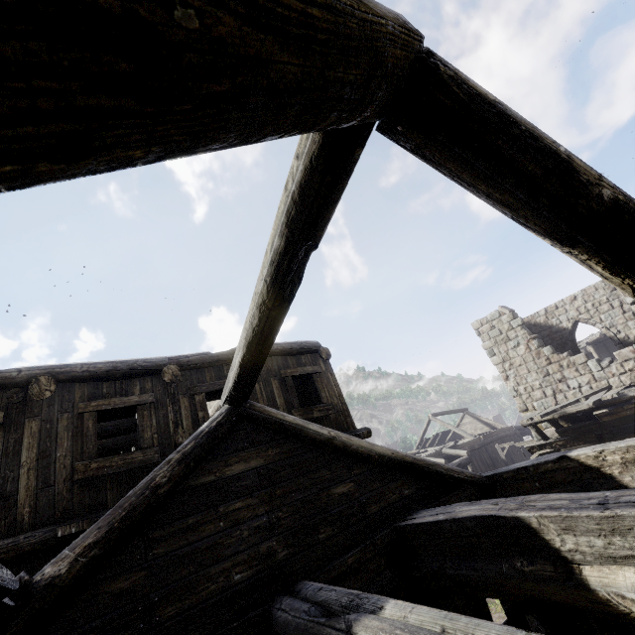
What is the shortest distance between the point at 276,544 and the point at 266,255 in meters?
3.84

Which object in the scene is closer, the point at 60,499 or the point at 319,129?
the point at 319,129

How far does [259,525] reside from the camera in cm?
429

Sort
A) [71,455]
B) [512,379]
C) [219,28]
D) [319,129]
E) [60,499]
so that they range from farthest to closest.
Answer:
[512,379] → [71,455] → [60,499] → [319,129] → [219,28]

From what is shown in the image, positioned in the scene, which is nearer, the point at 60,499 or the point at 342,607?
the point at 342,607

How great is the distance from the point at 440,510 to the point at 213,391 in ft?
17.6

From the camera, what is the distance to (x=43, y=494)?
5348 mm

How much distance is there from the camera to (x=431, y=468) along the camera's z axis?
19.0 feet

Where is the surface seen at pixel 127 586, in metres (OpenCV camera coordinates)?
(-2.06, 2.92, 3.44)

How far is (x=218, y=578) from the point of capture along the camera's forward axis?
3.79 meters

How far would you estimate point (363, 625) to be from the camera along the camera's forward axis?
7.59 feet

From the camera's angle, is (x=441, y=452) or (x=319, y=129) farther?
(x=441, y=452)

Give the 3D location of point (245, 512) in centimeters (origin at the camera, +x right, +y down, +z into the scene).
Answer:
(-98, 265, 432)

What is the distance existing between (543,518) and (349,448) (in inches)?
112

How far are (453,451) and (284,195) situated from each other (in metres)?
27.4

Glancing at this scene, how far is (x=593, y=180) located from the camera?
1845 millimetres

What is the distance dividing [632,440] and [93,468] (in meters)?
8.70

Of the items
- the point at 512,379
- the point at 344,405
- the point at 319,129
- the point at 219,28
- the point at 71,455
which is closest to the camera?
the point at 219,28

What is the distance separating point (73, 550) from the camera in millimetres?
3328

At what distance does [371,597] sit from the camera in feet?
8.89

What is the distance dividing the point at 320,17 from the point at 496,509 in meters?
4.58

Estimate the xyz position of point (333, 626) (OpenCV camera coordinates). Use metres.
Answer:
(0.13, 2.47, 2.54)

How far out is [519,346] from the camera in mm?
15250
